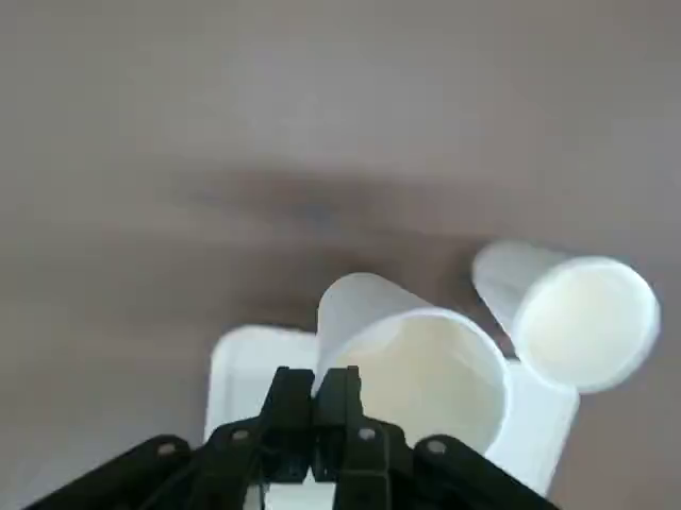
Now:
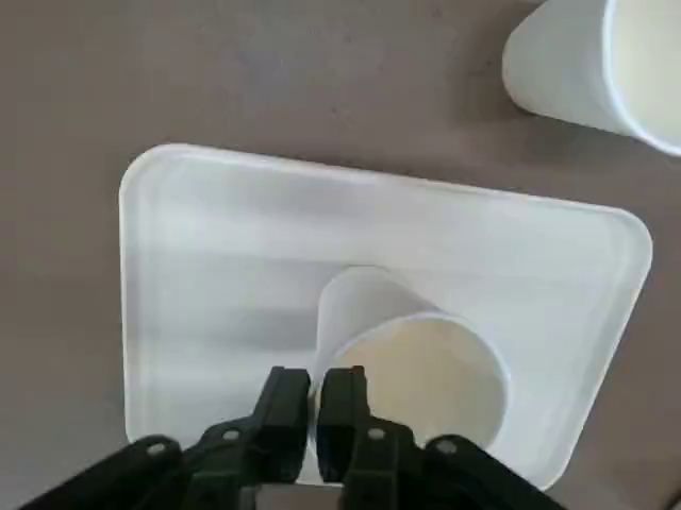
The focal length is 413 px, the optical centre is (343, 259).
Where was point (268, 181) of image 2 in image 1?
[313, 347]
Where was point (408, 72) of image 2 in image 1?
[410, 279]
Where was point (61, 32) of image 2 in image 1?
[181, 255]
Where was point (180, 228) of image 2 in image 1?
[249, 377]
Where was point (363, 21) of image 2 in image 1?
[381, 249]
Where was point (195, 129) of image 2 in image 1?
[264, 313]
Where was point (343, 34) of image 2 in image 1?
[367, 257]
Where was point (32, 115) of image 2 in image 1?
[155, 303]
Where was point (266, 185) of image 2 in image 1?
[311, 349]
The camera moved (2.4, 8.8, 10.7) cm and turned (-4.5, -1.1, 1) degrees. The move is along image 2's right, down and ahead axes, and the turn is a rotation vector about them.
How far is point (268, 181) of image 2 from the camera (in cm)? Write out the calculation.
Same point in image 1: (313, 347)
Lens distortion: small
Corrected for the turn = (313, 347) rotated by (4.5, 1.1, -1) degrees = (323, 314)
Disparity in y = 314 - 181 = 133 px
Pixels from centre = 314 - 259 = 55 px
Depth = (focal length * move down - pixels from centre * move ahead) / disparity = (413 * 8.8 - 55 * 10.7) / 133 = (3634.4 - 588.5) / 133 = 3045.9 / 133 = 22.9 cm
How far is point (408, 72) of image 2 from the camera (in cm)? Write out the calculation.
Same point in image 1: (410, 279)
Lens distortion: small
Corrected for the turn = (410, 279) rotated by (4.5, 1.1, -1) degrees = (418, 245)
Disparity in y = 245 - 72 = 173 px
Pixels from centre = 245 - 259 = -14 px
Depth = (focal length * move down - pixels from centre * move ahead) / disparity = (413 * 8.8 - (-14) * 10.7) / 173 = (3634.4 - (-149.8)) / 173 = 3784.2 / 173 = 21.9 cm
